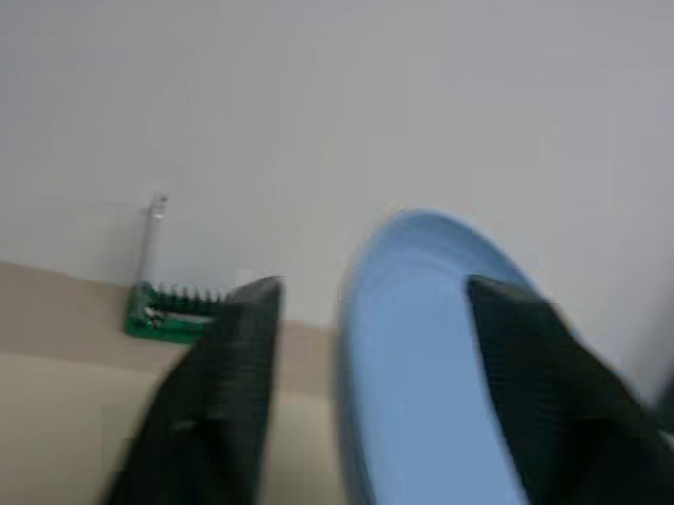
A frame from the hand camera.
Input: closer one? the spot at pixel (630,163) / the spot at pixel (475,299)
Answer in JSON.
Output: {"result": "spot at pixel (475,299)"}
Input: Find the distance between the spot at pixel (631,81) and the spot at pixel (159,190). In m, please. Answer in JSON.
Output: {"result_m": 0.866}
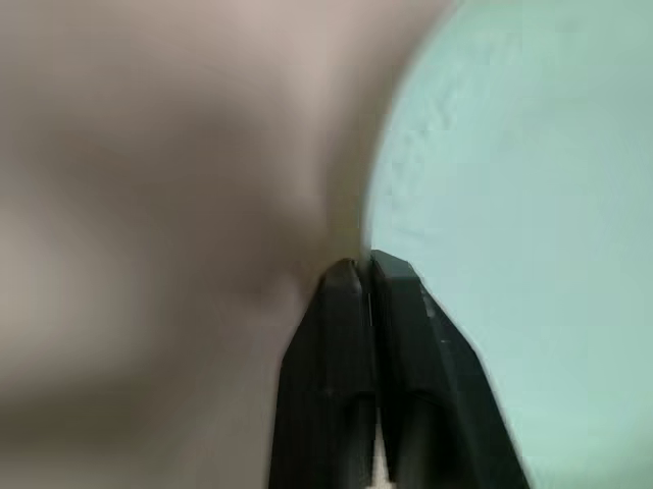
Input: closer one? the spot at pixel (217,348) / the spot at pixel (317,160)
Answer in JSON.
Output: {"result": "spot at pixel (217,348)"}
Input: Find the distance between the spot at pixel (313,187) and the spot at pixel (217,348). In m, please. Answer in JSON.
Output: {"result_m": 0.053}
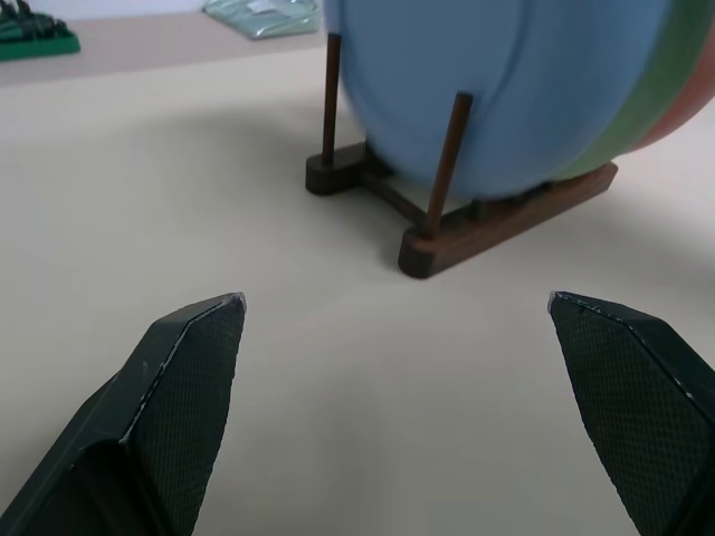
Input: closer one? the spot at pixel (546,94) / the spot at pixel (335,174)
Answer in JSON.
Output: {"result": "spot at pixel (546,94)"}
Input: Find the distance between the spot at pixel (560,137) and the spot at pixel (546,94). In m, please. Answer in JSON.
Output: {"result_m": 0.021}
